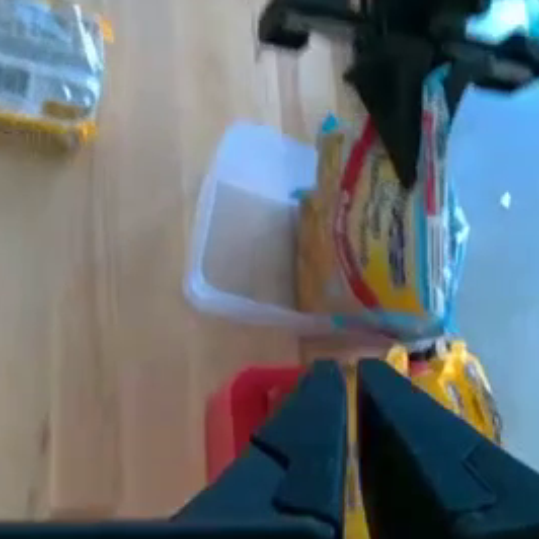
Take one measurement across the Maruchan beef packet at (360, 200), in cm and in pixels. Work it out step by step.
True size ≈ 11.1 cm
Endpoints: (306, 198), (456, 205)
Size in the image = √((456 - 306)² + (205 - 198)²) = 150 px
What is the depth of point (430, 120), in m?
0.382
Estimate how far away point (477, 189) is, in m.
1.820
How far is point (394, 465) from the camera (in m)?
0.077
